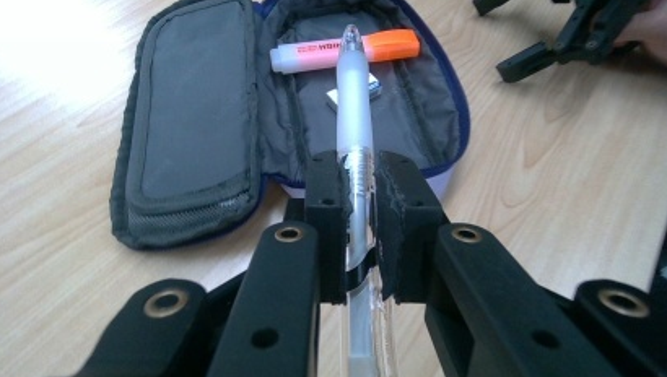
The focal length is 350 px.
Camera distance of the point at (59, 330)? From where the picture was taken, the point at (59, 330) is about 0.199 meters away.
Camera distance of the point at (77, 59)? From where the picture was taken, the point at (77, 59) is about 0.301 meters away.
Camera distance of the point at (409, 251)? From where the picture was taken, the point at (409, 251) is about 0.081 meters away.
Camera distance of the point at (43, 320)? From where the picture was taken, the point at (43, 320) is about 0.201 meters away.
